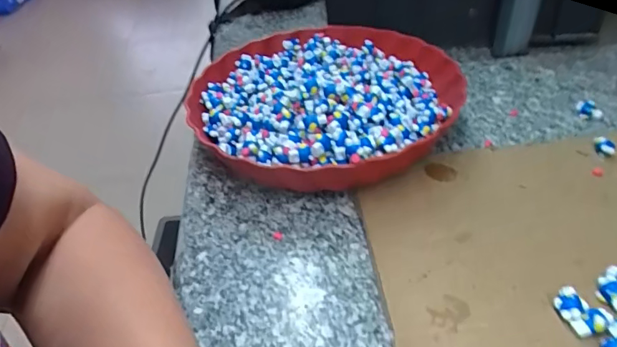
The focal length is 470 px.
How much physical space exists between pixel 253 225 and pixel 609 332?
24.2 cm

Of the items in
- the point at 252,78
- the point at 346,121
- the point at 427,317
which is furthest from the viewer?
the point at 252,78

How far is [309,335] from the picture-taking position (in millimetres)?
288

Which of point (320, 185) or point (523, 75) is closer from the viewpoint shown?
point (320, 185)

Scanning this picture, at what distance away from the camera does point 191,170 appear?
417mm

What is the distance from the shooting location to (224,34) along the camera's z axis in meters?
0.733

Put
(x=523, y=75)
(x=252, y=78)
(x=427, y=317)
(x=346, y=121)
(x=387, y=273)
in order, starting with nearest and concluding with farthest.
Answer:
(x=427, y=317) < (x=387, y=273) < (x=346, y=121) < (x=252, y=78) < (x=523, y=75)

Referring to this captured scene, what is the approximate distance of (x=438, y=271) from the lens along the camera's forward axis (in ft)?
1.035

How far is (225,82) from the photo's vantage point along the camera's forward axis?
1.574ft

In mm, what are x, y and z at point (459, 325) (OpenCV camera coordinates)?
(92, 93, 285)

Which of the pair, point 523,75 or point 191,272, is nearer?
point 191,272

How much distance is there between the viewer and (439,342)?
27.8 cm

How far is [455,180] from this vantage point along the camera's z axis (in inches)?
15.01

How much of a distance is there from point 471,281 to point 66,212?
0.255 meters

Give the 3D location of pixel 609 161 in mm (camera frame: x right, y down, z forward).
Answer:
(250, -10, 388)

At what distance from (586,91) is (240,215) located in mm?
372

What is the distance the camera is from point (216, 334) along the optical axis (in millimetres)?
294

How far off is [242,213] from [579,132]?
31.7 cm

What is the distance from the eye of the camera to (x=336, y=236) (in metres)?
0.351

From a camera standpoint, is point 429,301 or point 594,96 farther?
point 594,96

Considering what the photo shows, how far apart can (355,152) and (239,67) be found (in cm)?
21.0

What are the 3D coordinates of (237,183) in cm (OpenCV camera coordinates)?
(-6.1, 0.8, 40.0)

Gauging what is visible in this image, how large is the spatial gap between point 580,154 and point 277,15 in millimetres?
501
